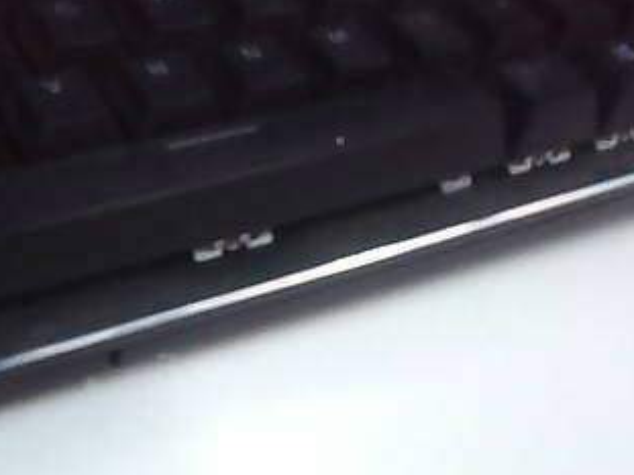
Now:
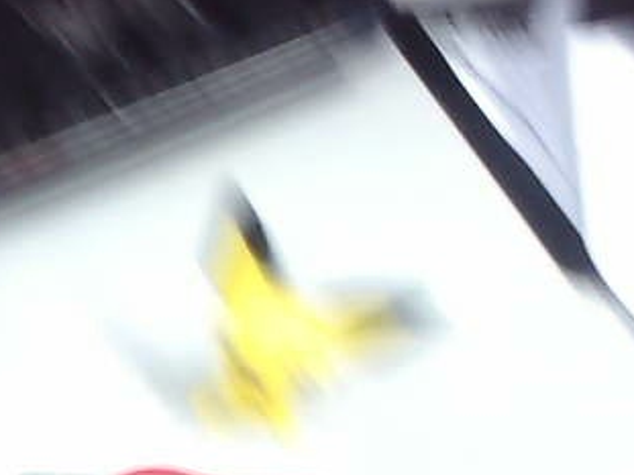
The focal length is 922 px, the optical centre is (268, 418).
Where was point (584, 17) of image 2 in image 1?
out of view
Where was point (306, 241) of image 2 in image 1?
out of view
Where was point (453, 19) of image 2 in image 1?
out of view
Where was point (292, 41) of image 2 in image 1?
out of view
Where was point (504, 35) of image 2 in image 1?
out of view
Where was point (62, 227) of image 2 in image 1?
out of view
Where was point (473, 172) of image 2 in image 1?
out of view
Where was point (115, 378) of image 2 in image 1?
out of view
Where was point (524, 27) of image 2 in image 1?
out of view
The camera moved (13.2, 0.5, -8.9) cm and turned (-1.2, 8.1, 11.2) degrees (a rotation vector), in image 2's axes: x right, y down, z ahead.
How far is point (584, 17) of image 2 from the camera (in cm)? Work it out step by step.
Same point in image 1: out of view, so can't triangulate
Depth: about 46.8 cm
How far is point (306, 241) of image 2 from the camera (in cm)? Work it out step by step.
Same point in image 1: out of view, so can't triangulate
Depth: about 33.6 cm
